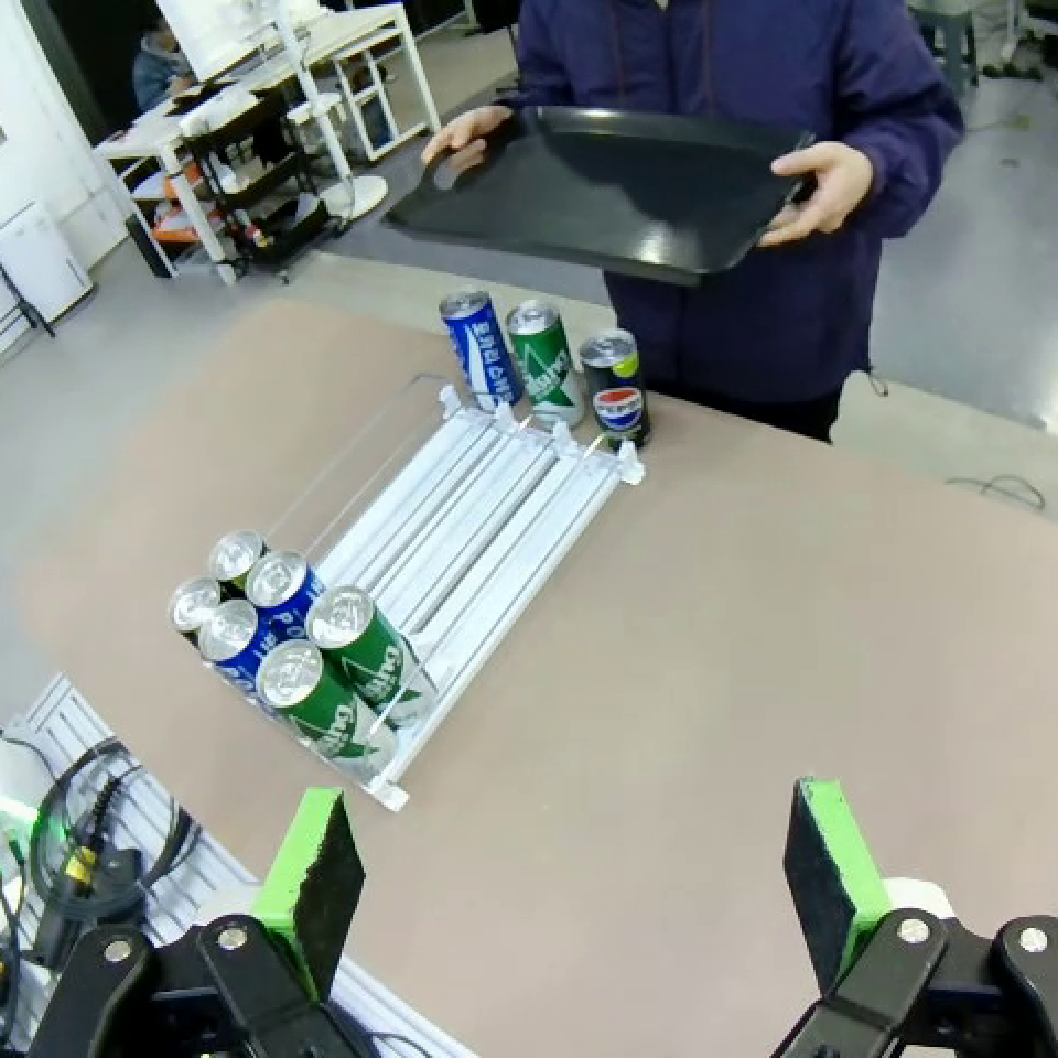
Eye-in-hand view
Operator: Moving your eyes upward from the bottom of the picture, which do you hit first: the Pepsi can at <611, 358> or the green can at <347, 622>?
A) the Pepsi can
B) the green can
Robot: B)
Operator: Putting the green can at <347, 622> into the spot the Pepsi can at <611, 358> currently occupies means moving it which way in the image, right or left?
A) right
B) left
Robot: A)
Operator: For an arm entering from the left edge of the camera's view, which of the Pepsi can at <611, 358> or the green can at <347, 622> is first in line?
A) the green can
B) the Pepsi can
Robot: A)
